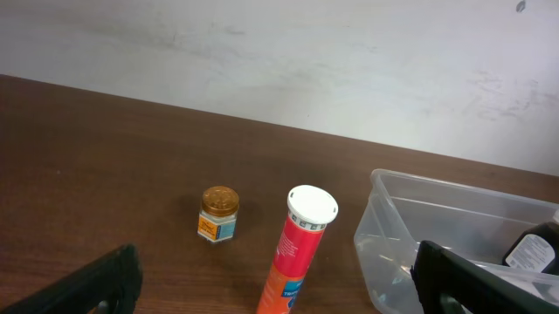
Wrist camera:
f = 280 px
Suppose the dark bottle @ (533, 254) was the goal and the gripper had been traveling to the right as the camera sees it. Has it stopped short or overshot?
stopped short
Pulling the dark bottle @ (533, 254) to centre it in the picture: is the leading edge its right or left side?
left
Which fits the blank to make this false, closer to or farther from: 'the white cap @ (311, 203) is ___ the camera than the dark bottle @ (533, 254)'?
farther from
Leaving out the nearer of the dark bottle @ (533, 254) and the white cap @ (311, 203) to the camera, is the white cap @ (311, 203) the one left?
no
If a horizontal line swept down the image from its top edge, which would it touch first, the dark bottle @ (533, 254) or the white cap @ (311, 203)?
the white cap
